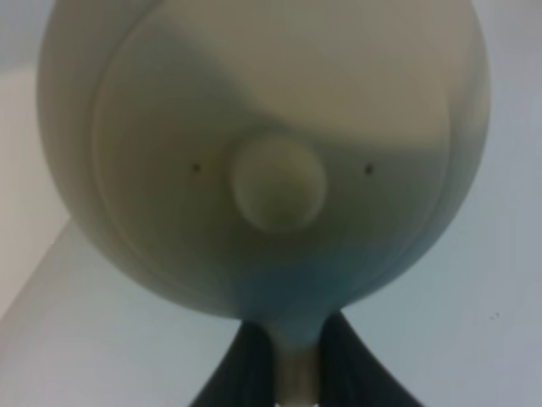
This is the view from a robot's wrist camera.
- If I'm looking through this camera, how far away is the point at [425, 383]? Measure in millimeters. Leave out the unit.
= 246
- distance the point at [425, 383] and the point at [230, 394]
Measure in millimeters. Leave out the unit.
= 190
- Range to the point at [257, 365]? Measure in millimeters. Leave out the unit.
= 91
- Let me know the depth of the point at [331, 387]. Measure in millimeters. Leave out the unit.
= 95
- Check whether the point at [337, 325] lies at a greater depth than the point at [259, 395].
= yes
